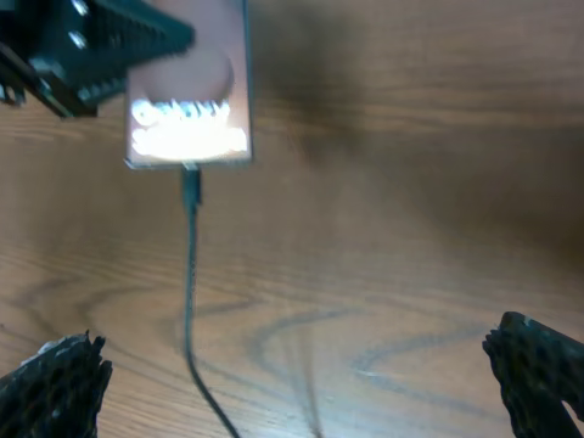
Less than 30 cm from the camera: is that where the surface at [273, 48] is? no
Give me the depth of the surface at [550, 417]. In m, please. 0.082 m
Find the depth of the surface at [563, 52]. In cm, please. 37.3 cm
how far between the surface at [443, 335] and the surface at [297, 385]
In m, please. 0.130 m
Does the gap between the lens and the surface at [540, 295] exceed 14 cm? yes
